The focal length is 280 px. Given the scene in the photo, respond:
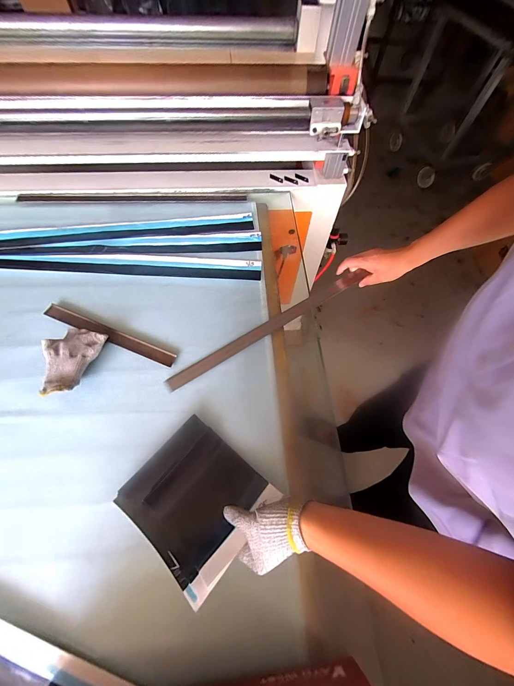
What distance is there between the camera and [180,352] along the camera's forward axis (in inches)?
21.11

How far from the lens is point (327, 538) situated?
31.4 cm

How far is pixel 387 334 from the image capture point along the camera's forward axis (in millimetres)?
1476

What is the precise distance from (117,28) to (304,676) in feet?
4.89

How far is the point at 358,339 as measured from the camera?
58.41 inches

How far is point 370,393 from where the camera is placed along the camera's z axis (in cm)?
137.7

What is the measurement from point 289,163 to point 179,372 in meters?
0.64

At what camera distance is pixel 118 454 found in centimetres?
45.8

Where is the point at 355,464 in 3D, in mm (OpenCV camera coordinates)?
(358, 438, 1003)

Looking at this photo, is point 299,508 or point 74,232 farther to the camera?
point 74,232

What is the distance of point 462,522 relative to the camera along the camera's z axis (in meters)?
0.36

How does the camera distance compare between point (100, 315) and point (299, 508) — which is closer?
point (299, 508)

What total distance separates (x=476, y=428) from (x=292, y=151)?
0.71 m

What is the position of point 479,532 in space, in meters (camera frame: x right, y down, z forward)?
(0.282, 0.241, 0.351)

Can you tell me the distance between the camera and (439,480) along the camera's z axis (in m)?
0.37

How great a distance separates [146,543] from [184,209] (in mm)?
697

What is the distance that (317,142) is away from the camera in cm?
66.2

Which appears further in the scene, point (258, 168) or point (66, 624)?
point (258, 168)

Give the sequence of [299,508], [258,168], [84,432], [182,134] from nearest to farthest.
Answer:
[299,508] < [84,432] < [182,134] < [258,168]

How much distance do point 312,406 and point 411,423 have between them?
90.5 cm

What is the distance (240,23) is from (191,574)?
1.45m

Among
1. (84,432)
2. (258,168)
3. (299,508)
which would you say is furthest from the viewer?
(258,168)

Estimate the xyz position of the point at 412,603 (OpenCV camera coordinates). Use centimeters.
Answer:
(15.1, 25.2, 26.8)
